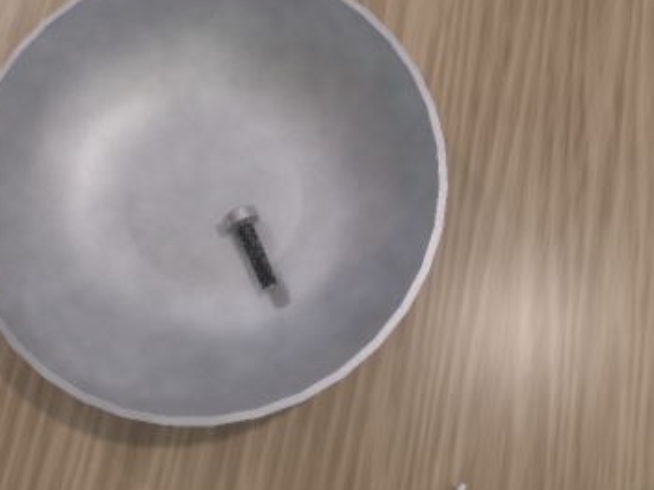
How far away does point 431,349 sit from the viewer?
0.333 metres

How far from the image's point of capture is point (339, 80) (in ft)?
1.120

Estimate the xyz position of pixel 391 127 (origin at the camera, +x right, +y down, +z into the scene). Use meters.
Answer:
(0.027, -0.049, 0.330)

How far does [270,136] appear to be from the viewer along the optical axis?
0.350m

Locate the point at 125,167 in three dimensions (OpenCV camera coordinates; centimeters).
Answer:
(-9.0, -3.4, 34.7)

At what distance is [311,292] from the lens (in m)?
0.330

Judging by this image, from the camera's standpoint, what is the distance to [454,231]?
13.56 inches

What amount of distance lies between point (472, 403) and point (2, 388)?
0.195 metres

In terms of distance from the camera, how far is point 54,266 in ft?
1.068

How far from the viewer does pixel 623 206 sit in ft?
1.137

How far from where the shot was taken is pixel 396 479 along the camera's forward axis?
0.322 metres

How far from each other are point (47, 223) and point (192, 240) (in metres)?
0.062

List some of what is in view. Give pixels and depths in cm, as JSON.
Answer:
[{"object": "bowl", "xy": [160, 167], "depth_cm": 34.7}, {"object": "bolt", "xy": [251, 244], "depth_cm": 32.7}]

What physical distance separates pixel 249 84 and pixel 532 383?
0.175 meters
